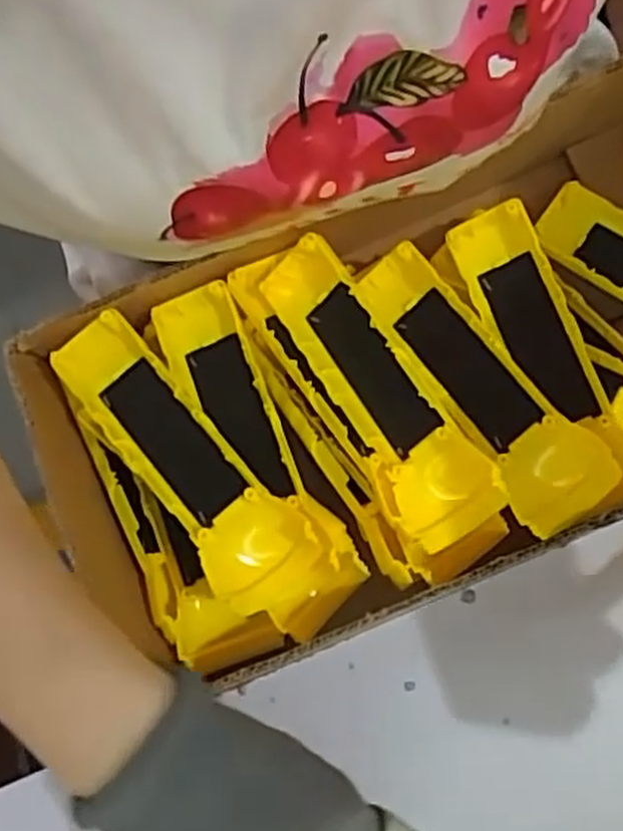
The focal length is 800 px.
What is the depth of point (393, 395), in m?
0.373
